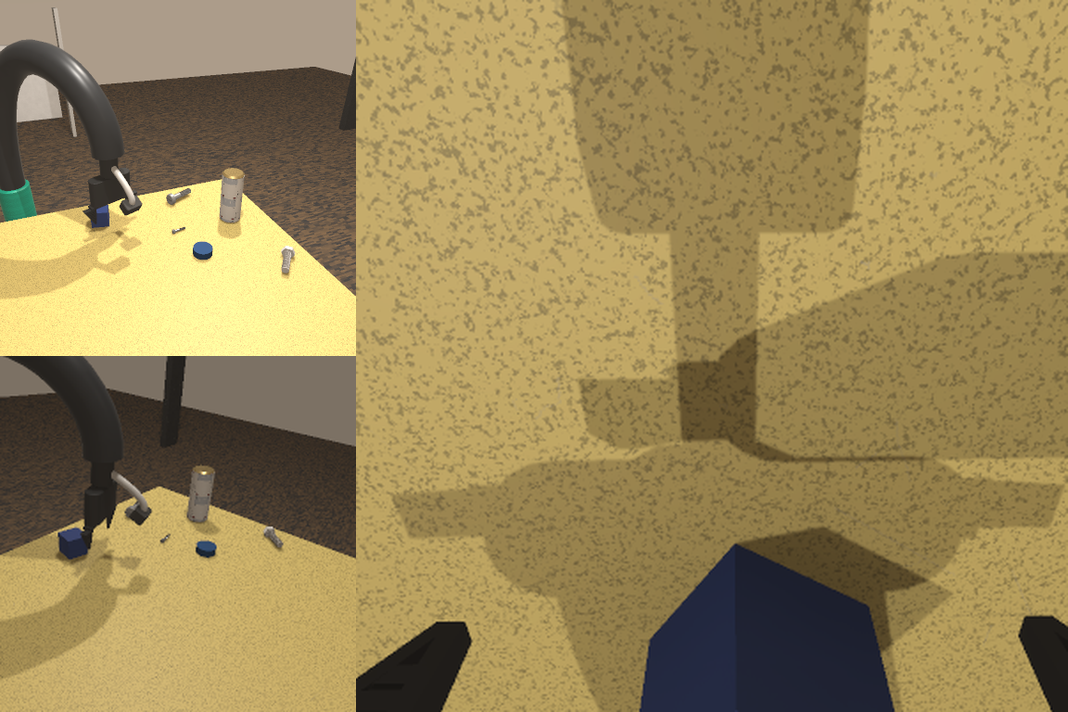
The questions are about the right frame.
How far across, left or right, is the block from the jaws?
right 0.1 inches
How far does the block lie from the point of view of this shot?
roughly 4.2 inches
